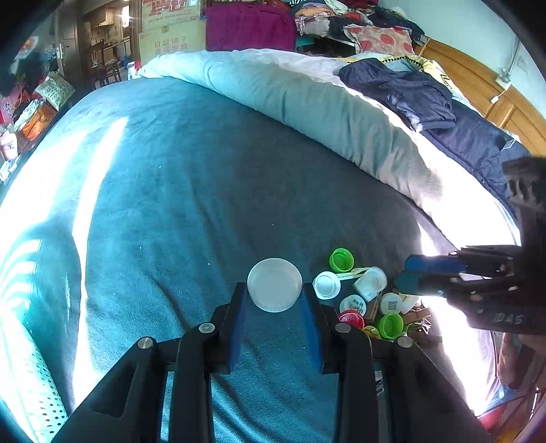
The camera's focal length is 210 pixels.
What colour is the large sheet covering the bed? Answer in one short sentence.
The sheet is dark blue.
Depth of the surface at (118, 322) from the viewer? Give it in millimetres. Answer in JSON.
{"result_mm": 164}
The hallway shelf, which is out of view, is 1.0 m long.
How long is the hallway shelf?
1.0 m
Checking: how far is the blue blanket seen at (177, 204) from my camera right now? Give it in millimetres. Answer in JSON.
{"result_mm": 250}
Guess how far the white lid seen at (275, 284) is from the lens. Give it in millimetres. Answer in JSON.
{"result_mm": 114}
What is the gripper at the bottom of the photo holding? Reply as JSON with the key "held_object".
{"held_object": "round white lid"}
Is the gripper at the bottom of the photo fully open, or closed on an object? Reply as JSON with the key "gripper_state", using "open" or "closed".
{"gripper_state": "closed"}
